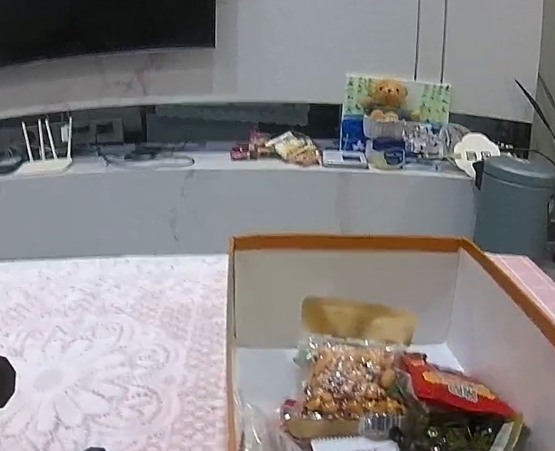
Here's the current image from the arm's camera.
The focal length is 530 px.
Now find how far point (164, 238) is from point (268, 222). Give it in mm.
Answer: Roughly 349mm.
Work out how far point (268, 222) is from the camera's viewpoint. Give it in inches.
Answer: Its depth is about 68.6in.
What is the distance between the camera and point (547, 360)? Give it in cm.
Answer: 31.8cm.
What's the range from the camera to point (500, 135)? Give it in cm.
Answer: 190.7cm or so.
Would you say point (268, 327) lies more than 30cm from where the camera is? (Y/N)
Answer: Y.
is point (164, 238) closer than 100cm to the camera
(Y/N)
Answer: N.
